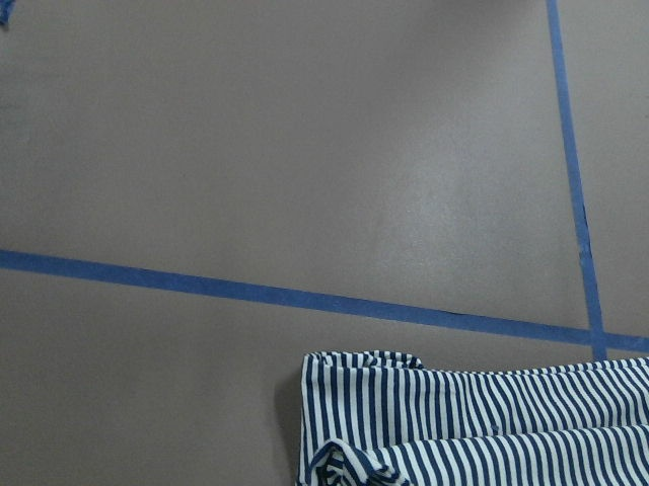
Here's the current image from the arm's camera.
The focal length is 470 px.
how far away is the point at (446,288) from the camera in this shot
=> 28.6 cm
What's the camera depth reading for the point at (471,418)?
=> 25.2 cm
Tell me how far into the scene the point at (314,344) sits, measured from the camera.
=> 26.1 cm
